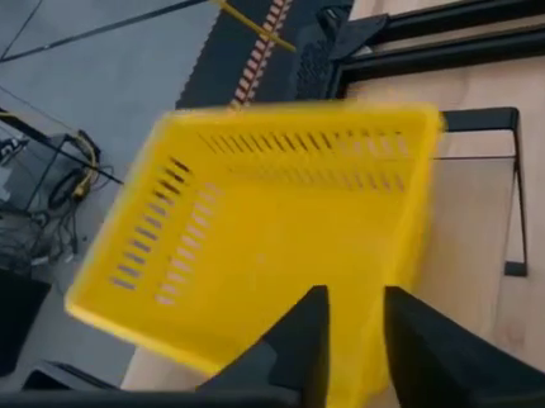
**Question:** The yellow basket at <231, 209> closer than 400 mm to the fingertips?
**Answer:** Yep.

